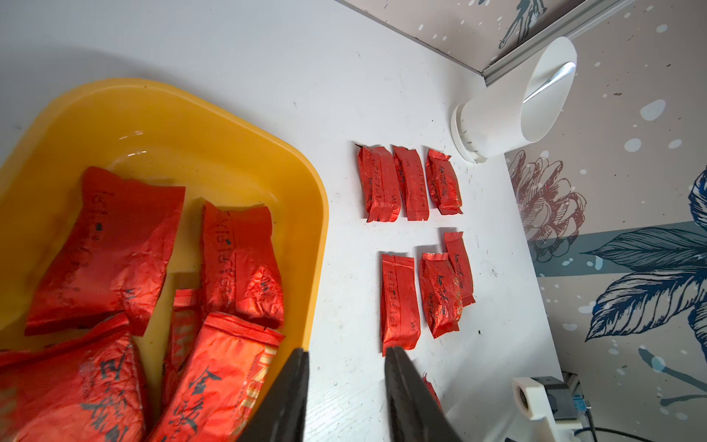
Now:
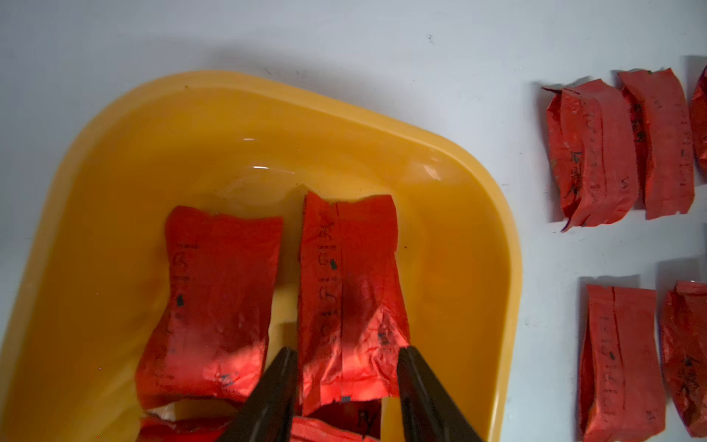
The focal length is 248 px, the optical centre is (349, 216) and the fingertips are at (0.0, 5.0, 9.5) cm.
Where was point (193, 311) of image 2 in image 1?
[105, 237]
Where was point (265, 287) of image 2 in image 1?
[168, 230]
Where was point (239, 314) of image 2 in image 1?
[147, 245]
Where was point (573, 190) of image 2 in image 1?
[370, 198]
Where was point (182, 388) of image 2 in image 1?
[84, 301]
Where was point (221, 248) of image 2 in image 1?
[131, 199]
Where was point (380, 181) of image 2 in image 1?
[255, 180]
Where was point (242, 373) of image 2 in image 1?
[144, 291]
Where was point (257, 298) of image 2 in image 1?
[161, 237]
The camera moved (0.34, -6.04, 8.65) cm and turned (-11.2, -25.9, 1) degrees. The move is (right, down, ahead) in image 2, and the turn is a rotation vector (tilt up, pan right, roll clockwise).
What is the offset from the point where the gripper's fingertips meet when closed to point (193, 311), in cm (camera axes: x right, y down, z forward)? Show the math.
In image 1: (105, 237)
Lens distortion: small
Corrected for the turn = (105, 237) rotated by (11.2, 25.9, -1) degrees = (265, 191)
Shift in y = 191 - 311 = -120 px
Pixels from centre = 191 - 216 = -25 px
Depth = (focal length * move down - pixels from centre * move ahead) / shift = (248 * (-6.04) - (-25) * 8.65) / (-120) = (-1497.92 - (-216.25)) / (-120) = -1281.67 / (-120) = 10.7 cm
Right of the camera ~ -6.7 cm
Down from the camera ~ 3.9 cm
From the fingertips = (right, down, depth) - fingertips = (-6.7, 3.9, 10.7) - (0.0, 5.0, 9.5) = (-6.7, -1.1, 1.2) cm
Between the fingers? no
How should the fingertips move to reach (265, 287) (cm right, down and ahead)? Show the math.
In image 1: (168, 230)
Lens distortion: small
Corrected for the turn = (168, 230) rotated by (11.2, 25.9, -1) degrees = (304, 184)
Shift in y = 184 - 287 = -103 px
Pixels from centre = 184 - 216 = -32 px
Depth = (focal length * move down - pixels from centre * move ahead) / shift = (248 * (-6.04) - (-32) * 8.65) / (-103) = (-1497.92 - (-276.8)) / (-103) = -1221.12 / (-103) = 11.9 cm
Right of the camera ~ -4.0 cm
Down from the camera ~ 3.2 cm
From the fingertips = (right, down, depth) - fingertips = (-4.0, 3.2, 11.9) - (0.0, 5.0, 9.5) = (-4.0, -1.8, 2.4) cm
Between the fingers? no
